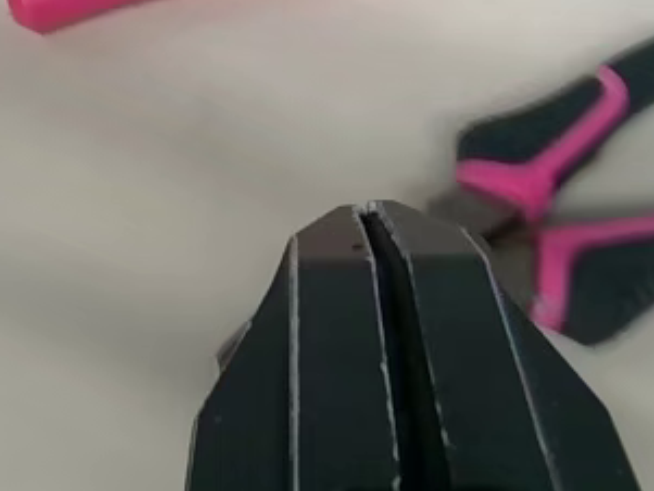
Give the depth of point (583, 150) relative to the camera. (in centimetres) Roughly 17.0 cm from the viewpoint.
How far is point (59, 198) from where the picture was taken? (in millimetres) About 171 mm.
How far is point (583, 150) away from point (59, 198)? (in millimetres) Roughly 105 mm.
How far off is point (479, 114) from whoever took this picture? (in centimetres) Depth: 18.3 cm.
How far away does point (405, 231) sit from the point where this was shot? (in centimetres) Approximately 8.2 cm.
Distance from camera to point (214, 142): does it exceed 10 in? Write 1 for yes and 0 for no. 0
